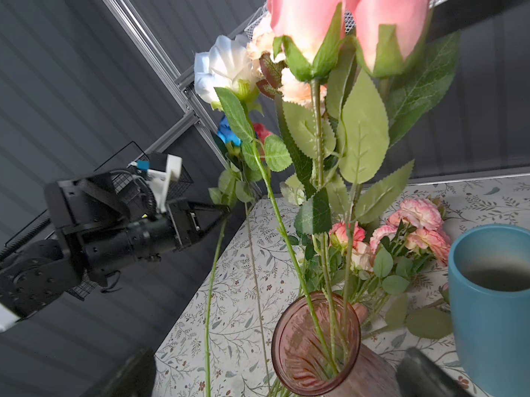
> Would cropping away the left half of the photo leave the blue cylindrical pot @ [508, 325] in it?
yes
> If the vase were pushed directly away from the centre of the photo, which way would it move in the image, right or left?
right
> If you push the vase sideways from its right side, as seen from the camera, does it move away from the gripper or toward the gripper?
toward the gripper
